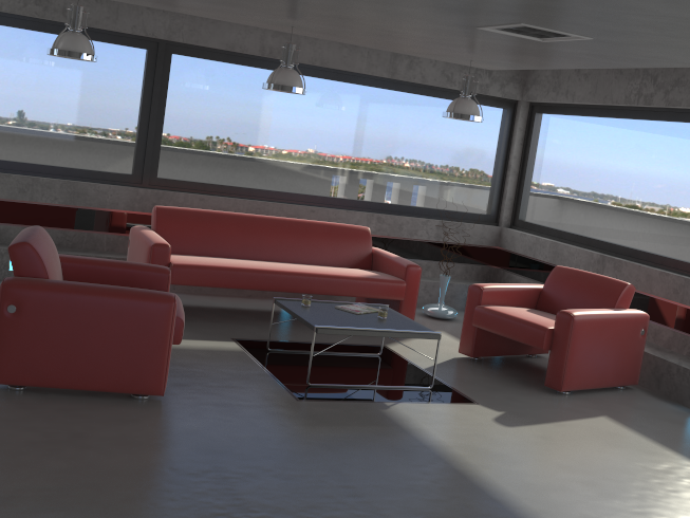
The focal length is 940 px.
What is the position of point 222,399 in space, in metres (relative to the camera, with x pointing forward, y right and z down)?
(6.07, -0.79, 0.90)

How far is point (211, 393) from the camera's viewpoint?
6.15 metres

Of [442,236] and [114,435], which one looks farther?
[442,236]

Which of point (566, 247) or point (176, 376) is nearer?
point (176, 376)

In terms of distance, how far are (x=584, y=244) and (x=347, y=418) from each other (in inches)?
184

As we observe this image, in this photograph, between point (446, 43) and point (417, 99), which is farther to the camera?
point (417, 99)

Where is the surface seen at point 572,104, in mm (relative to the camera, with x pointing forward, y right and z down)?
(10177, 2477, -1688)

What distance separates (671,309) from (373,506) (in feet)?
15.6

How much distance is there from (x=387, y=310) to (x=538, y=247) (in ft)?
11.8

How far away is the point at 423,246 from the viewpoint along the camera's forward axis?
10712 millimetres

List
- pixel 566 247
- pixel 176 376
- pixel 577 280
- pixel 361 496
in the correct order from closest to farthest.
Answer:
pixel 361 496 → pixel 176 376 → pixel 577 280 → pixel 566 247

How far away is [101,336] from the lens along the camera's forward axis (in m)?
5.65

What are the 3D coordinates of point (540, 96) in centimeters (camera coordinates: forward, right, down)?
(1053, 221, -183)

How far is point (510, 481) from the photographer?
532cm

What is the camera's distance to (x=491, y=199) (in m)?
11.1

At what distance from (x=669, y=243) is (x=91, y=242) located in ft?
18.3

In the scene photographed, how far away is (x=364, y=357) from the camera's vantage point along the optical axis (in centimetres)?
775

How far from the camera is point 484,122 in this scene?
10.9 m

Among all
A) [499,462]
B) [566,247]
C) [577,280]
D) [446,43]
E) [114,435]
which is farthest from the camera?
[566,247]

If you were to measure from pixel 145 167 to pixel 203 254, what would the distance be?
128 cm

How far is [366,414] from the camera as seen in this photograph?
20.3 ft

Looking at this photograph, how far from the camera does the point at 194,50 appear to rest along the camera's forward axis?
9.42 metres

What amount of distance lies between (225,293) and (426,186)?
8.95ft
